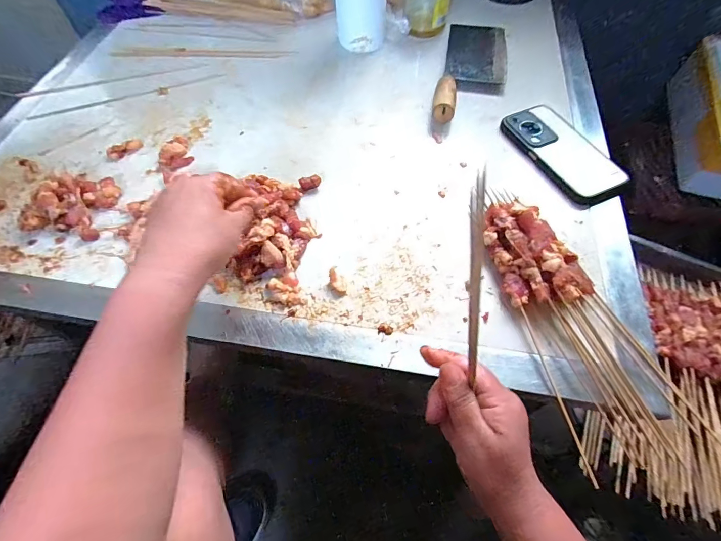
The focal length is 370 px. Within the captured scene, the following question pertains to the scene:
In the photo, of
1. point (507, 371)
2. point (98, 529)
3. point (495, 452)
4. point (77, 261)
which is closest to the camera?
point (98, 529)

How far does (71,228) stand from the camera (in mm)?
439

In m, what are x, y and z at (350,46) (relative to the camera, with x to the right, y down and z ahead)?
(-0.017, -0.377, 0.624)

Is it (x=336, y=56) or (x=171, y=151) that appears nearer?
(x=171, y=151)

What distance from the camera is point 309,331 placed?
0.376 m

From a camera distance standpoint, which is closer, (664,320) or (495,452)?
(495,452)

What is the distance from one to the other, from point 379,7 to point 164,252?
0.550 metres

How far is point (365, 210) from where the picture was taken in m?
0.455

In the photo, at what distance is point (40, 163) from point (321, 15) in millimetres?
518

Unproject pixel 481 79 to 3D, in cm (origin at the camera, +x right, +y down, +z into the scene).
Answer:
(18.6, -29.3, 56.9)

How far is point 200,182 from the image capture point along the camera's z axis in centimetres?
29.3

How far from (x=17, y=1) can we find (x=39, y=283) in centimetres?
155.3

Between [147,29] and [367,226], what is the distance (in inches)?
23.37

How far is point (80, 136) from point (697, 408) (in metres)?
0.897

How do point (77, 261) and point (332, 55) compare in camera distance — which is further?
point (332, 55)

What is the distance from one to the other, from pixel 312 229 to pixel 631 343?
350mm

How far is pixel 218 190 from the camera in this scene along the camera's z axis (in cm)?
31.1

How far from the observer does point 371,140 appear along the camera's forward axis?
1.702 ft

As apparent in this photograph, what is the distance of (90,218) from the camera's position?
446 mm

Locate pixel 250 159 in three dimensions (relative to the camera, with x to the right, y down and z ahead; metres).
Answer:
(-0.149, -0.151, 0.503)

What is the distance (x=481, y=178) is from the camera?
0.477 m

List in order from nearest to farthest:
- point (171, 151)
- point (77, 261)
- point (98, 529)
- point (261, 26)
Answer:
point (98, 529) → point (77, 261) → point (171, 151) → point (261, 26)

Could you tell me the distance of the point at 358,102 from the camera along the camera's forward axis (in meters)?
0.554
